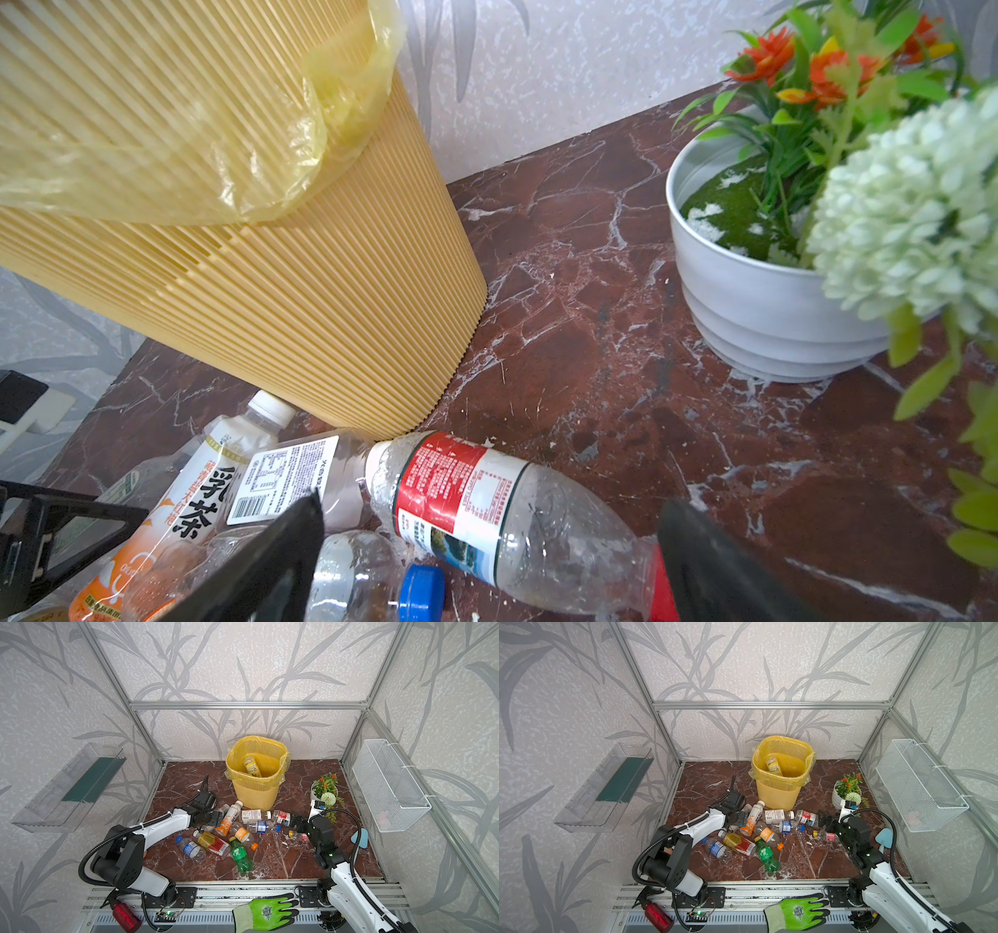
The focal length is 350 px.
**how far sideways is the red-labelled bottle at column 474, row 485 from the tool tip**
4 mm to the left

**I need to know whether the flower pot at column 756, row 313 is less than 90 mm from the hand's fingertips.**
no

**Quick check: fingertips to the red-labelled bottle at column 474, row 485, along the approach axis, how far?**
~68 mm

